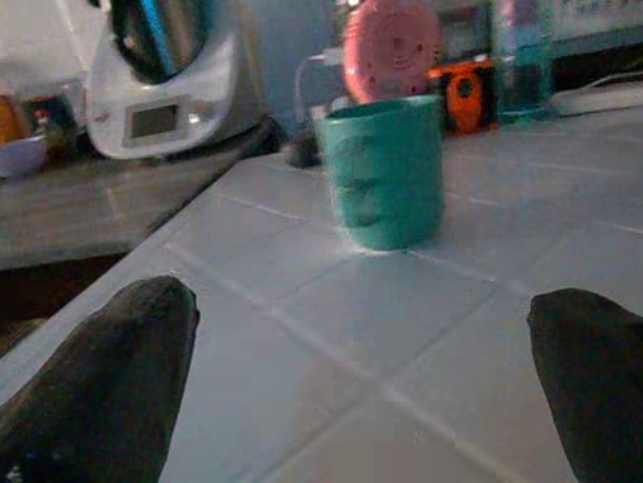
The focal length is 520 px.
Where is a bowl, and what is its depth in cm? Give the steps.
Pixel: (15, 159)
Opposite edges: (7, 143), (15, 175)
Apparent span = sqrt((15 - 7)^2 + (175 - 143)^2) = 33 px
Real span: about 6.3 cm
Distance from the camera = focal length * real span / apparent span = 520 * 6.3 / 33 = 99.3 cm
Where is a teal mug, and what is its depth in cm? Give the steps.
Pixel: (381, 153)
Opposite edges: (330, 184), (441, 167)
Apparent span = sqrt((441 - 330)^2 + (184 - 167)^2) = 112 px
Real span: about 7.3 cm
Distance from the camera = focal length * real span / apparent span = 520 * 7.3 / 112 = 33.9 cm
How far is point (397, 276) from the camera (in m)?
0.327
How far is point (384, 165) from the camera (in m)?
0.319
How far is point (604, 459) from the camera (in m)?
0.077
